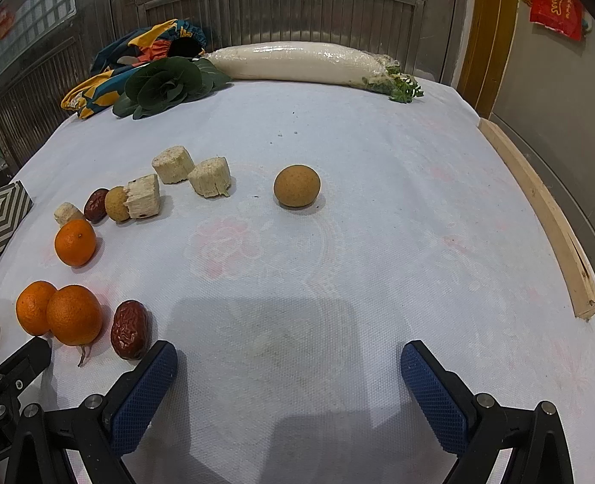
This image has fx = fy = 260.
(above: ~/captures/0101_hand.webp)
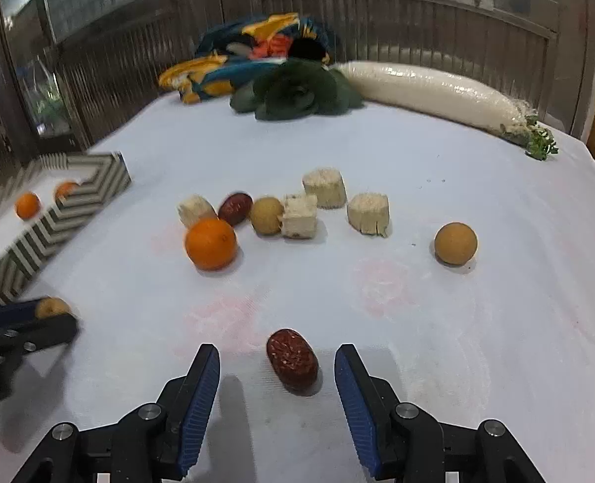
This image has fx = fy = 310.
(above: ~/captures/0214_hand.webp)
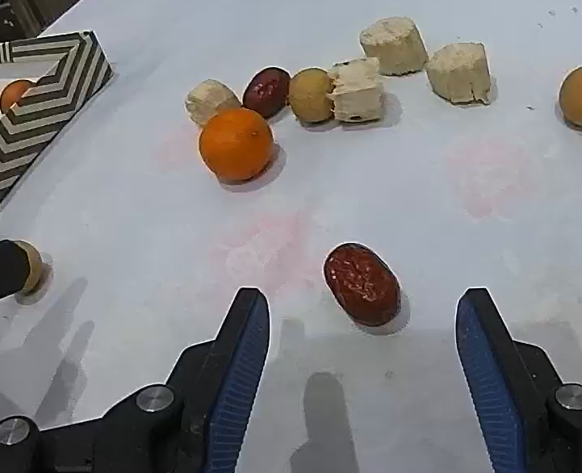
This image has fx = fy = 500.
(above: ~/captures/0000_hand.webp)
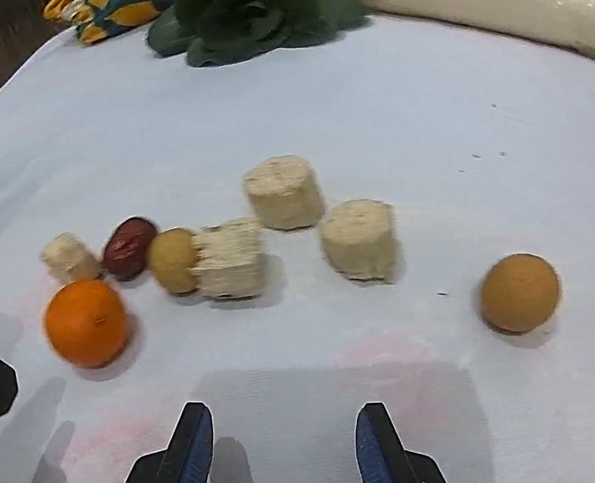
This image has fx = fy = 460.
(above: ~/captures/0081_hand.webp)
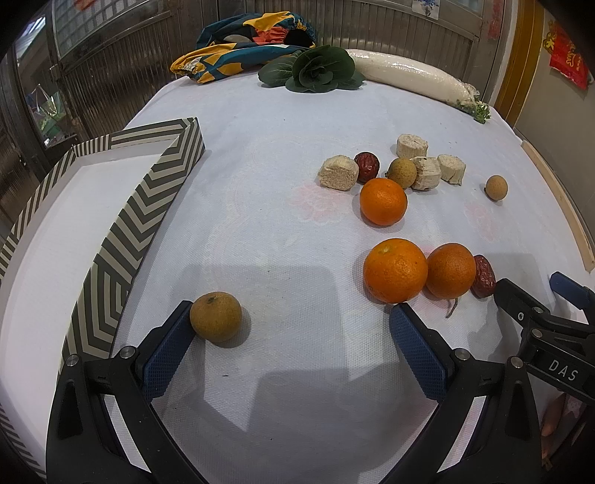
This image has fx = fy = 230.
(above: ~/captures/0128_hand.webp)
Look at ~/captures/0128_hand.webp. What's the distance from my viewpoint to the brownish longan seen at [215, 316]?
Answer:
9 cm
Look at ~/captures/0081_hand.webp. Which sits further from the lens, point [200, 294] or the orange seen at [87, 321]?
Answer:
point [200, 294]
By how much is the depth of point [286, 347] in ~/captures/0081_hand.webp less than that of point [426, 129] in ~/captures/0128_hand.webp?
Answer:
8 cm
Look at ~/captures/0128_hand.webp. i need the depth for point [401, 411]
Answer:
8 cm
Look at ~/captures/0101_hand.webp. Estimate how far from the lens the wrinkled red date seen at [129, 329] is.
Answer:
10 cm
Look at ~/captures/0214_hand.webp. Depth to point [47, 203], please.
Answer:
28 cm
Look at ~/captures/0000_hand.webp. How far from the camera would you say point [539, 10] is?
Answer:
24 cm
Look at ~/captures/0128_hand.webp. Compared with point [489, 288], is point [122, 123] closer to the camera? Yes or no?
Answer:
no
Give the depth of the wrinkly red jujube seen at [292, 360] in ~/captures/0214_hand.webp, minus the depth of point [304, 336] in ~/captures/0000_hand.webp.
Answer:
-4 cm
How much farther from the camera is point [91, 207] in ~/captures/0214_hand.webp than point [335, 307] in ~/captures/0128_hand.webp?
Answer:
12 cm
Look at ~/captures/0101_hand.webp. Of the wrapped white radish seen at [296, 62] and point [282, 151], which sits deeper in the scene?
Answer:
the wrapped white radish seen at [296, 62]
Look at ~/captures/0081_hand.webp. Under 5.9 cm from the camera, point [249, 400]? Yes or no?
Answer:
no
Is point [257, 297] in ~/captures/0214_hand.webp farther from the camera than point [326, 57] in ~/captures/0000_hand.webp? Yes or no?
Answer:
no
